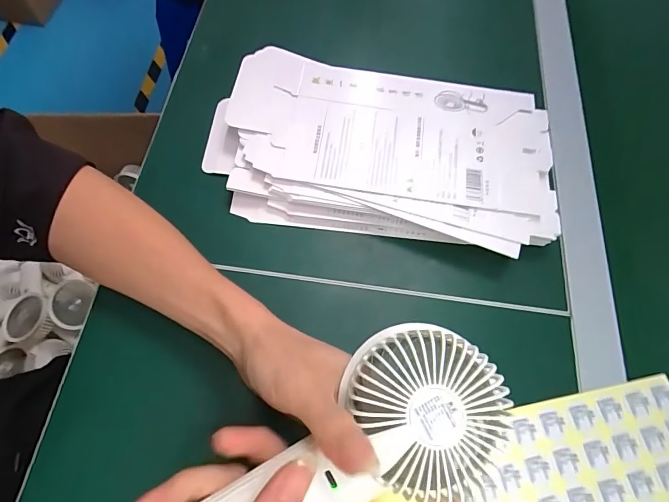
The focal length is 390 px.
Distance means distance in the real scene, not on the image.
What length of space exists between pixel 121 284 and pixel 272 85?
0.230 meters

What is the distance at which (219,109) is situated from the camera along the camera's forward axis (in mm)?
409

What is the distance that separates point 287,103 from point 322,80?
0.041 meters

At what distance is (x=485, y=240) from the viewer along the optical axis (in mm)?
331

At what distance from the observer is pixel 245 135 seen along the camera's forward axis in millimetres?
363

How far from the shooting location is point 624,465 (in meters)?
0.296

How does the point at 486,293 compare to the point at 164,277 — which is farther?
the point at 486,293

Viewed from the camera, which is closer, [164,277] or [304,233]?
[164,277]

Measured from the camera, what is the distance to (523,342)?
345mm

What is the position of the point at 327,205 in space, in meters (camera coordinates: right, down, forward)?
(-0.007, -0.040, 0.348)

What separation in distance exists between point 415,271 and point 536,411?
0.468ft

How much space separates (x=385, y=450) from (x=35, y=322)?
79.0 centimetres

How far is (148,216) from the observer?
0.311 meters

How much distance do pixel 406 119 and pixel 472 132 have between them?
62 millimetres

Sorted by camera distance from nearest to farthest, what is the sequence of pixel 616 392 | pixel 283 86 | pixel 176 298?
pixel 176 298
pixel 616 392
pixel 283 86

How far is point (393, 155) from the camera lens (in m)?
0.353

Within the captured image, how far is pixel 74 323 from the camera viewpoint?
73.8cm

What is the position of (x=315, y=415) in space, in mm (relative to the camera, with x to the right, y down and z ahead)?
(-9, 78, 188)

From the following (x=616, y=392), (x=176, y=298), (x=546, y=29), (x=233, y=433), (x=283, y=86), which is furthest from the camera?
(x=546, y=29)

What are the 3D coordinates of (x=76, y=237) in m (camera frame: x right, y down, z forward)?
(-0.192, -0.010, 0.293)

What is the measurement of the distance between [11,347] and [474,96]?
0.858m

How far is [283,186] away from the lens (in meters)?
0.346

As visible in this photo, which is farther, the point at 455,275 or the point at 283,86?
the point at 283,86
